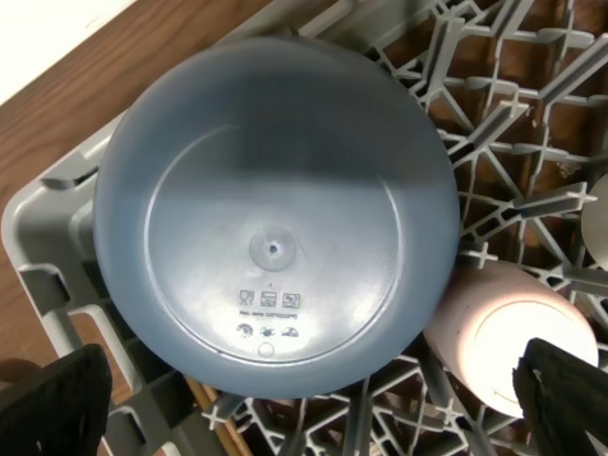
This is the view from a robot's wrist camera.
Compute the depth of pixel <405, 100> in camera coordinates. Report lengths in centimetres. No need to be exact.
Estimated at 19 cm.

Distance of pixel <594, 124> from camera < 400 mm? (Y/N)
Y

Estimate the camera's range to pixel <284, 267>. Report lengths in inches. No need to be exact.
Close to 8 in.

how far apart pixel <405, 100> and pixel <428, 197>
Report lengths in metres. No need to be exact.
0.05 m

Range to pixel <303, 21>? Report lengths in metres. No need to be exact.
I'd say 0.23 m.

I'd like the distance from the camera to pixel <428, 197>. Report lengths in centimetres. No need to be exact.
It's 19 cm away.

